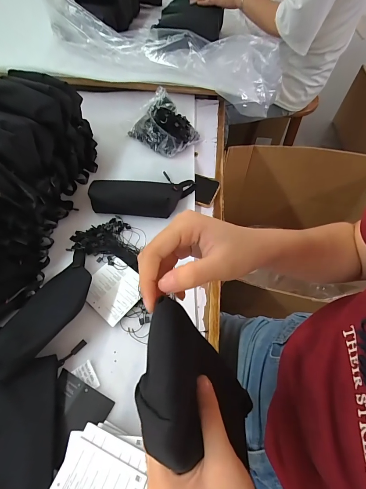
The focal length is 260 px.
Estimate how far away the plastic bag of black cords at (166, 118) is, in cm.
63.9
